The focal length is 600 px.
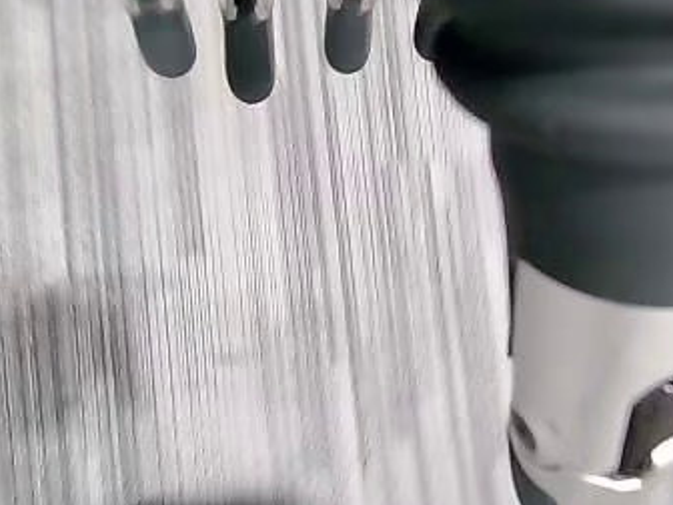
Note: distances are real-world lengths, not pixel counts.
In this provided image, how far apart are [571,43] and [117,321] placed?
0.555 meters

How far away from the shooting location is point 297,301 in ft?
2.043

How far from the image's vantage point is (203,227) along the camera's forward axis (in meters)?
0.587

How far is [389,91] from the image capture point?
673 mm

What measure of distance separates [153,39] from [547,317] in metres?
0.126

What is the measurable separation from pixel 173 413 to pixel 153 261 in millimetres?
142

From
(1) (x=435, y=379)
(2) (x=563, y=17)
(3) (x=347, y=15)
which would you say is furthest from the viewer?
(1) (x=435, y=379)

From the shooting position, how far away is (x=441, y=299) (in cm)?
69.3

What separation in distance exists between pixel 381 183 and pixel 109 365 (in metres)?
0.332

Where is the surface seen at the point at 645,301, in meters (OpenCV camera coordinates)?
(0.034, 0.005, 0.067)

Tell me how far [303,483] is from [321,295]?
18.5cm

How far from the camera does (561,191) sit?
0.207 feet

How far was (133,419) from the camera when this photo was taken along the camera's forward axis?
0.557 metres

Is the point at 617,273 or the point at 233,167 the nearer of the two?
the point at 617,273

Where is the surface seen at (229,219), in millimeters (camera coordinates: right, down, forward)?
(-107, -34, 597)

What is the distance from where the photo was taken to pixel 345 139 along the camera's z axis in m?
0.649

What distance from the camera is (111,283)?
55.5 cm

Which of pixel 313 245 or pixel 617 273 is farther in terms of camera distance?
pixel 313 245

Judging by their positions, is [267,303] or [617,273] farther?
[267,303]

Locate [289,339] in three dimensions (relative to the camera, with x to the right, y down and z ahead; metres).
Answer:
(-0.049, 0.087, 0.618)

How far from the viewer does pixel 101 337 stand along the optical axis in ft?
1.803

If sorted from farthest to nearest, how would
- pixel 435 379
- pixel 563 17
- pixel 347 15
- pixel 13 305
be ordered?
pixel 435 379
pixel 13 305
pixel 347 15
pixel 563 17

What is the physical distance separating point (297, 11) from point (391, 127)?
0.162m
